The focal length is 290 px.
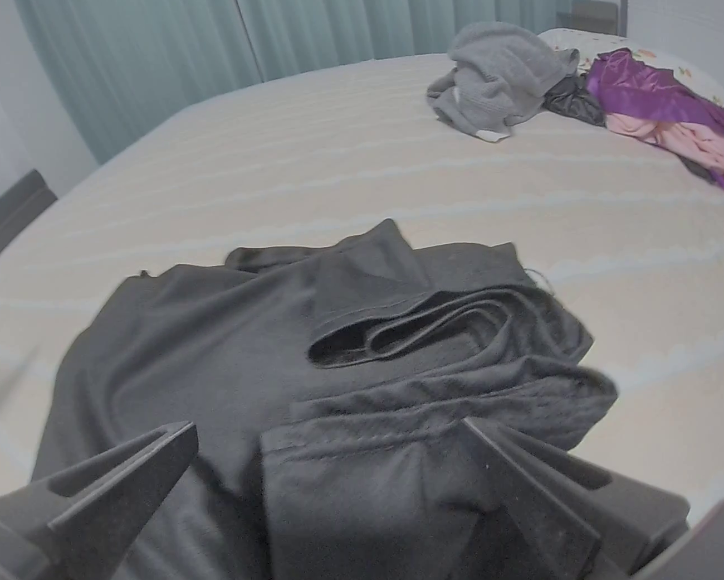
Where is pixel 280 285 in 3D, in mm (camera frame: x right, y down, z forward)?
(-50, -2, 172)

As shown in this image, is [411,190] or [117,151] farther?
[117,151]

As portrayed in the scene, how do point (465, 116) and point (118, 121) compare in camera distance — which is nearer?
point (465, 116)

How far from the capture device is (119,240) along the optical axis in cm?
28.4

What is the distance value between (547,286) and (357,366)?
0.418 ft

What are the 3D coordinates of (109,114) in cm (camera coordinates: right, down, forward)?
(-168.1, -121.2, 131.4)

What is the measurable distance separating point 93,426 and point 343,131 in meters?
0.421

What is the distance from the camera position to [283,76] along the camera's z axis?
1.238 meters

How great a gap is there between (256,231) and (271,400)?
0.168m

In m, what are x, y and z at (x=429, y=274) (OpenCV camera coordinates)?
(0.039, -0.009, 0.167)

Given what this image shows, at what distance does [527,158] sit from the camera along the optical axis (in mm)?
267

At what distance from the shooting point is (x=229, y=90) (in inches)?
50.67

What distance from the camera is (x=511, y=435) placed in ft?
0.257

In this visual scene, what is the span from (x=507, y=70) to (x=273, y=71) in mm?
1407

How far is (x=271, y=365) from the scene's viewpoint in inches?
5.22

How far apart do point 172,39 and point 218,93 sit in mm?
421

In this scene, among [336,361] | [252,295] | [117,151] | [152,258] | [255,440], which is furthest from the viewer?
[117,151]

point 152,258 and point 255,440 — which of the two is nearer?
point 255,440

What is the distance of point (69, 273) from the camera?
258 millimetres

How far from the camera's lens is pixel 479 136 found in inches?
12.08

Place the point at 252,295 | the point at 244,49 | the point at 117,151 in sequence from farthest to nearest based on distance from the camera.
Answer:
1. the point at 117,151
2. the point at 244,49
3. the point at 252,295

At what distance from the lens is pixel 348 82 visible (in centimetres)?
64.7
